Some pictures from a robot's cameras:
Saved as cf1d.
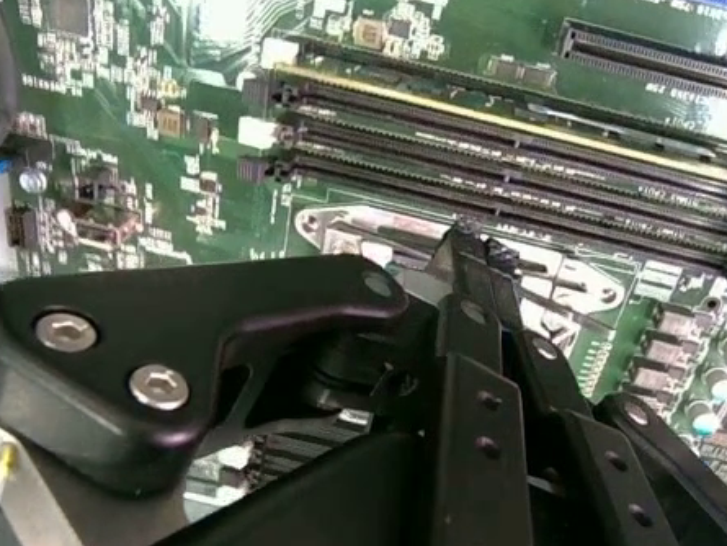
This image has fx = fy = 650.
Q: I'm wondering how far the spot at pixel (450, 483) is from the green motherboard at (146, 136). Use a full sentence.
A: Going straight from the green motherboard at (146, 136) to the spot at pixel (450, 483) covers 161 mm.
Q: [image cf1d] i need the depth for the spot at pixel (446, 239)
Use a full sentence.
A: Judging by eye, the spot at pixel (446, 239) is 155 mm from the camera.
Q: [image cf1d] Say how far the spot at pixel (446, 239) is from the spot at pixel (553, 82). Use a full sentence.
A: The straight-line distance between the spot at pixel (446, 239) and the spot at pixel (553, 82) is 55 mm.
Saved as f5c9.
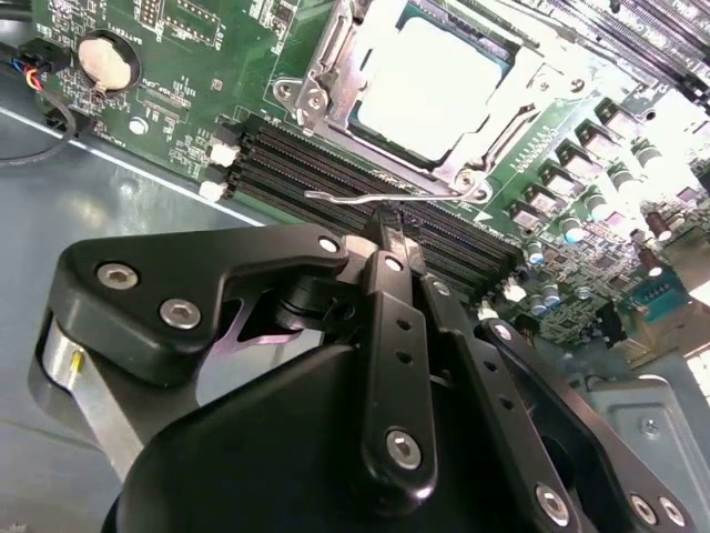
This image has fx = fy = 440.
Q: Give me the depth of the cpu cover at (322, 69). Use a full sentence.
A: Measured from the camera, the cpu cover at (322, 69) is 160 mm away.
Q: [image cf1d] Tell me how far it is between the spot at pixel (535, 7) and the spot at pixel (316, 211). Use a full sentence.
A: The vector from the spot at pixel (535, 7) to the spot at pixel (316, 211) has a length of 83 mm.
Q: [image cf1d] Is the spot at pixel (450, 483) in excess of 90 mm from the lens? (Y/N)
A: N
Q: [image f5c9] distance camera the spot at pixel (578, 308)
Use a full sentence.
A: Looking through the camera, the spot at pixel (578, 308) is about 237 mm away.
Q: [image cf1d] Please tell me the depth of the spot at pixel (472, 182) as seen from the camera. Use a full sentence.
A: The spot at pixel (472, 182) is at a depth of 186 mm.
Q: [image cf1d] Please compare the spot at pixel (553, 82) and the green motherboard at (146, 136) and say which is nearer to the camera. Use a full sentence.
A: Between the spot at pixel (553, 82) and the green motherboard at (146, 136), the one more in the foreground is the spot at pixel (553, 82).
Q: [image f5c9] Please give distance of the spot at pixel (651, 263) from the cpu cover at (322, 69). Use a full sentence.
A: The spot at pixel (651, 263) and the cpu cover at (322, 69) sit about 168 mm from each other.
